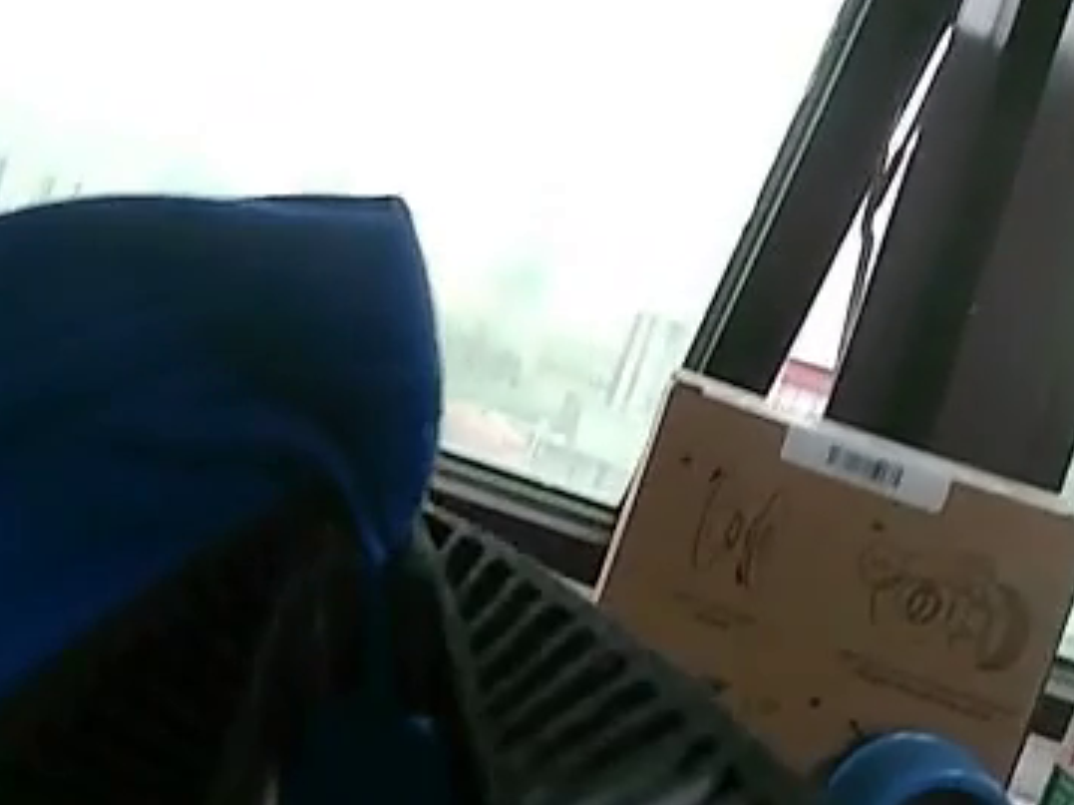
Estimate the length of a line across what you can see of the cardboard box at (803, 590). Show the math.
True size ≈ 18.9 cm
Edge pixels: (617, 528), (1046, 671)
Size in the image = √((1046 − 617)² + (671 − 528)²) = 452 px
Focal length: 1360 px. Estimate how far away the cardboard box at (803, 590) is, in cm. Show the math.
Depth = focal length × true size ÷ size in the image = 1360 × 18.9 ÷ 452 = 56.9 cm
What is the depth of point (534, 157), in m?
0.887
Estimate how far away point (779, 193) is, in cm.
82.0
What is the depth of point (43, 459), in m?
0.135
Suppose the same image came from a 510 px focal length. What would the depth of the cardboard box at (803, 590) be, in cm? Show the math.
Depth = focal length × true size ÷ size in the image = 510 × 18.9 ÷ 452 = 21.3 cm
